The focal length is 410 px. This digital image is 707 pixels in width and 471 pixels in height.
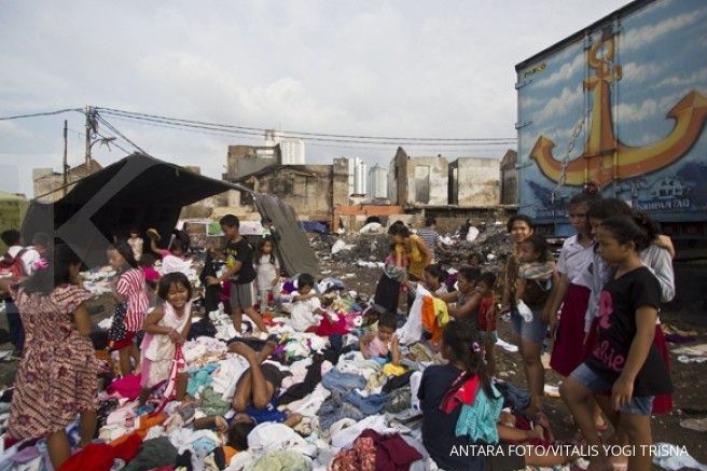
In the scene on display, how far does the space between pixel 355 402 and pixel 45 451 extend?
7.02 ft

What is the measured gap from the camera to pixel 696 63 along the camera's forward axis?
15.0 feet

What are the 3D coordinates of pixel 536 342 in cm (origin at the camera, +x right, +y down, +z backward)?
(134, 78, -300)

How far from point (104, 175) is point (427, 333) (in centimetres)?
697

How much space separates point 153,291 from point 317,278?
5.62 m

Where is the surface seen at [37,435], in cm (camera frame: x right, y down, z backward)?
(-180, 114, -233)

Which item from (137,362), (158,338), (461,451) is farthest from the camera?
(137,362)

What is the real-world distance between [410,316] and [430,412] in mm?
2416

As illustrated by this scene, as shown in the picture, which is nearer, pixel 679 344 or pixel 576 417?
pixel 576 417

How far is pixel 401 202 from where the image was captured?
1158 inches

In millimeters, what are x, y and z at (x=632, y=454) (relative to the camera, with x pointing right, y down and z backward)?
(1404, 1103, -2059)

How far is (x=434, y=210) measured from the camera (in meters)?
23.6

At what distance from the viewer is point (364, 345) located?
4360 mm

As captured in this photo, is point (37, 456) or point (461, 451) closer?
point (461, 451)

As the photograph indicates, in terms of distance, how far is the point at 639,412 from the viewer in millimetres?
2006

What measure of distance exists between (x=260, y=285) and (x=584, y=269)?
4769 millimetres

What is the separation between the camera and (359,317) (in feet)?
20.4

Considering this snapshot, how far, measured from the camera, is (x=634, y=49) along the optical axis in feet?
17.2

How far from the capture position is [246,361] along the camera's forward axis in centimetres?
394

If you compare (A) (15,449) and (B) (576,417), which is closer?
(B) (576,417)

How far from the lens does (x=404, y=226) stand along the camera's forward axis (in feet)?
17.2

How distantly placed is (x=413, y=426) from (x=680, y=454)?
1.73 metres

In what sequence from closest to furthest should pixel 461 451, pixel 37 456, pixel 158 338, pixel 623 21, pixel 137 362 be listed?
pixel 461 451 → pixel 37 456 → pixel 158 338 → pixel 137 362 → pixel 623 21
